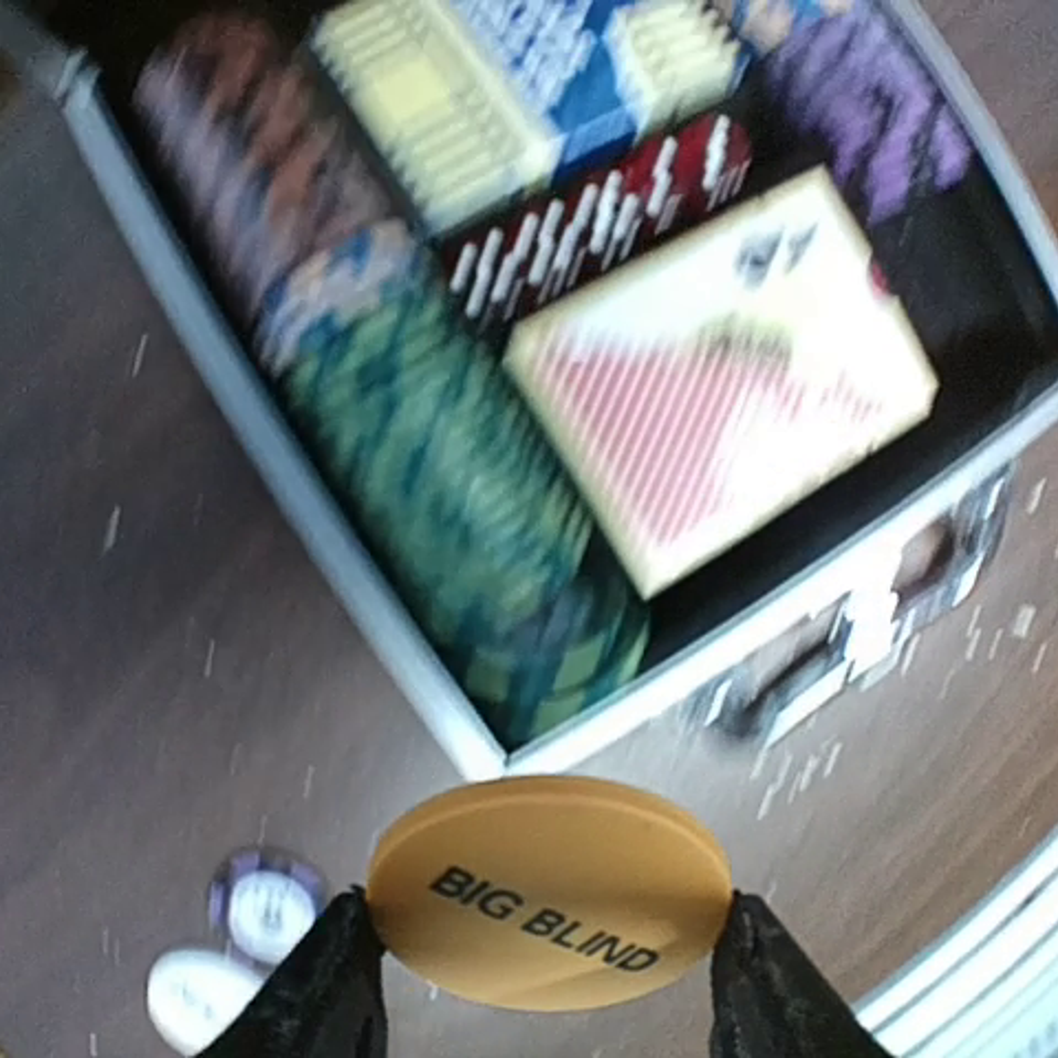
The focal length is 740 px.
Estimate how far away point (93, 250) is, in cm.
17.1
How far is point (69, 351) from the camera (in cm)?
17.3
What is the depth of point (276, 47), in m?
0.137
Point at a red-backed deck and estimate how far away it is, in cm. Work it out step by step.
Position in the image: (730, 364)
Endpoints: (655, 249), (801, 499)
Size in pixels = sqrt((801 - 655)^2 + (499 - 249)^2) = 290 px
Physical size: about 6.8 cm
Distance from the camera = focal length * physical size / size in pixels = 740 * 6.8 / 290 = 17.4 cm
